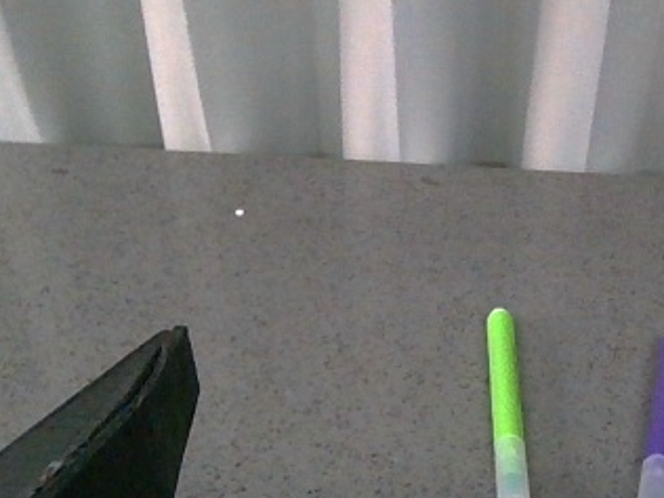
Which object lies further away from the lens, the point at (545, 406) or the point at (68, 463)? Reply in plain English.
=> Between the point at (545, 406) and the point at (68, 463), the one lying at greater depth is the point at (545, 406).
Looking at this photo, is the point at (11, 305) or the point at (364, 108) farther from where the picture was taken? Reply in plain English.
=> Given the point at (11, 305) and the point at (364, 108), the farther one from the lens is the point at (364, 108).
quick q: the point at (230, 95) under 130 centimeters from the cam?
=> Yes
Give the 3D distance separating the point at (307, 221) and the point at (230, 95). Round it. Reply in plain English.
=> The estimated distance from the point at (230, 95) to the point at (307, 221) is 13 centimeters.
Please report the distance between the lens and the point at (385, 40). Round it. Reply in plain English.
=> The z-distance from the camera to the point at (385, 40) is 61 centimeters.
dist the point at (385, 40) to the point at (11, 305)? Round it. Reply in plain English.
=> The estimated distance from the point at (11, 305) to the point at (385, 40) is 31 centimeters.
